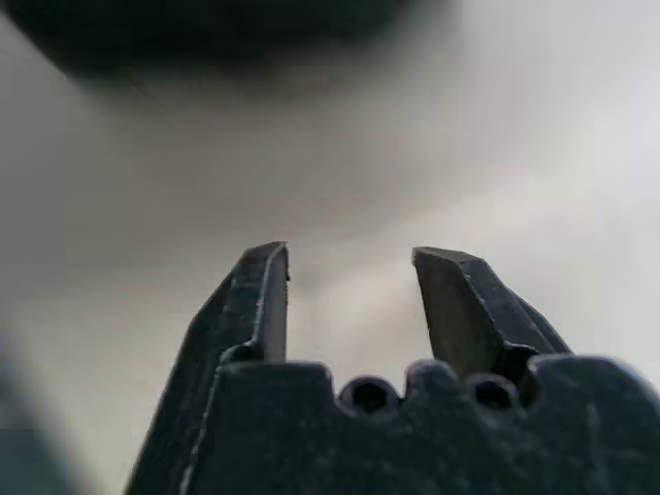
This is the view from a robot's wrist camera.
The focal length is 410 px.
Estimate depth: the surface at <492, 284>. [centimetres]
7.4 centimeters
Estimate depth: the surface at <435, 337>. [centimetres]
9.3 centimeters
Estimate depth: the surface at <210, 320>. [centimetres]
6.8 centimeters
